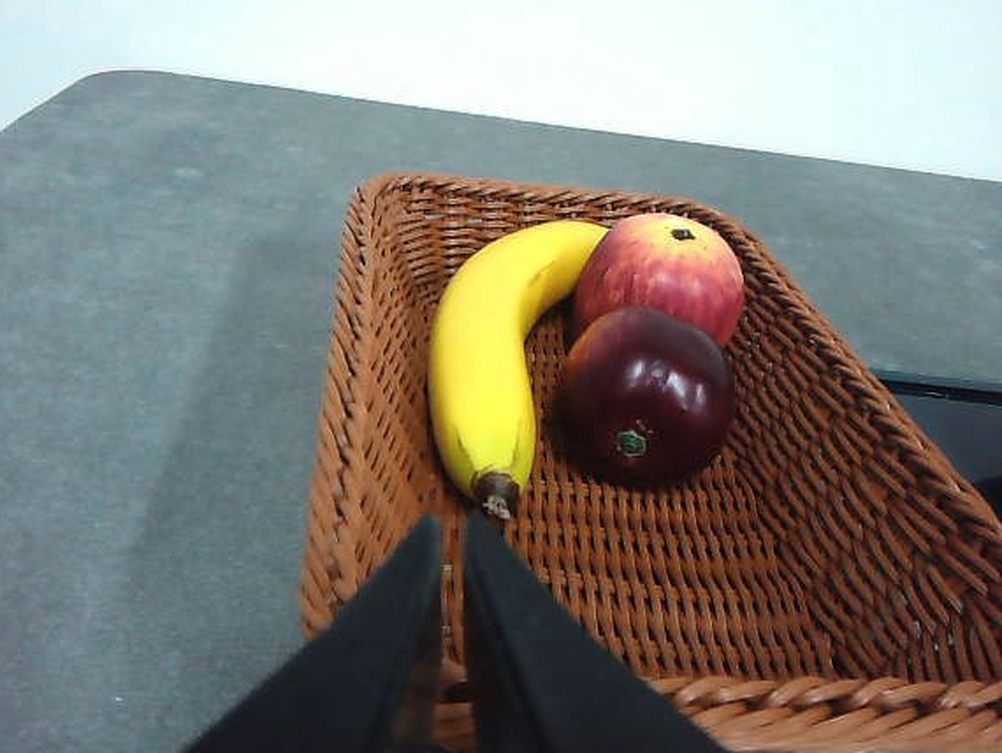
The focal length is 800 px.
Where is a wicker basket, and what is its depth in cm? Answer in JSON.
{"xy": [862, 504], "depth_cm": 26.3}
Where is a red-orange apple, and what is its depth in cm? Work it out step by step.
Location: (665, 270)
Edge pixels: (585, 269), (744, 283)
Apparent size = √((744 - 585)² + (283 - 269)²) = 160 px
True size ≈ 6.6 cm
Distance = focal length × true size / apparent size = 800 × 6.6 / 160 = 33.0 cm
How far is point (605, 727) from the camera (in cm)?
7.0
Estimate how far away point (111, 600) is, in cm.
24.0
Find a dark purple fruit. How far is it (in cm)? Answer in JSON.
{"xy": [647, 393], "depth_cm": 27.3}
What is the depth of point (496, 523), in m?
0.26
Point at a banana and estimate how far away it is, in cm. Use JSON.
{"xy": [494, 354], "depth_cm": 29.1}
